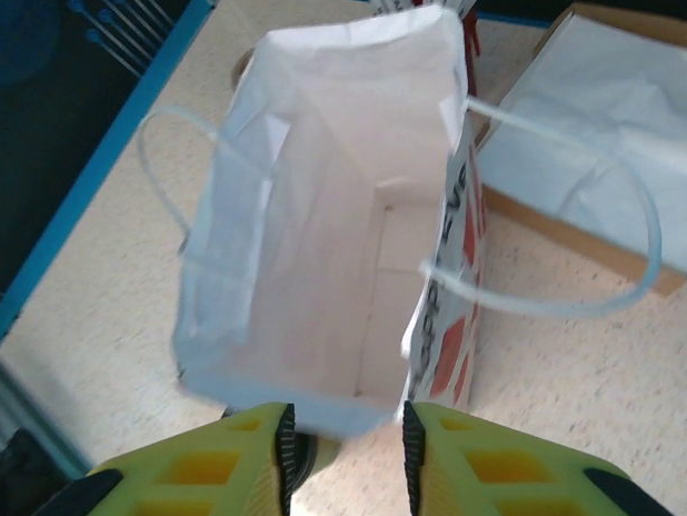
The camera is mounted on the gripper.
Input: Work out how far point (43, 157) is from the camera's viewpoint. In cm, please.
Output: It's about 67.6 cm away.
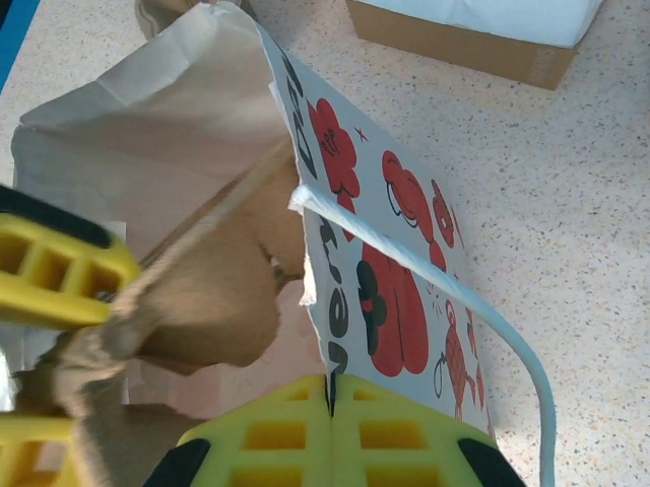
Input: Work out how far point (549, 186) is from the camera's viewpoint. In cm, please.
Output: It's about 34.3 cm away.
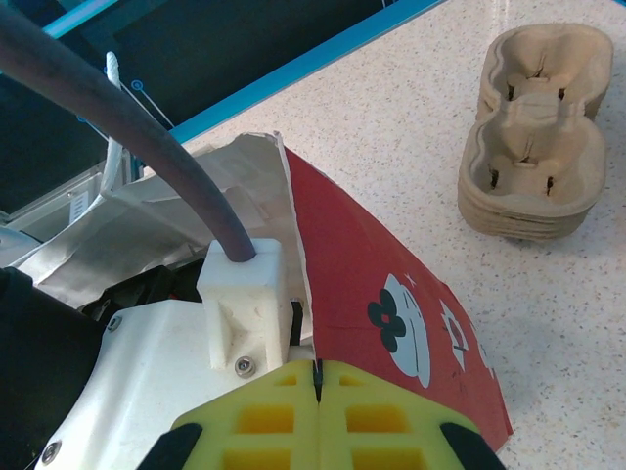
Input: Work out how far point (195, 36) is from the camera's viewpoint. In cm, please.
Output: It's about 59.9 cm away.
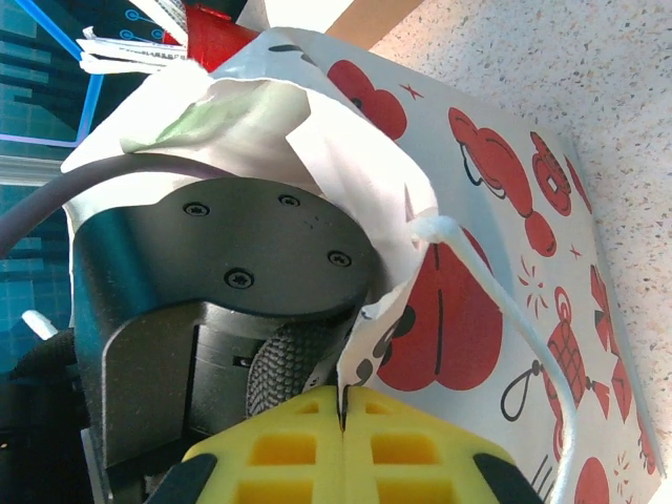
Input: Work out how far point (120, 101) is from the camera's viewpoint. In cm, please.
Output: It's about 71.5 cm away.
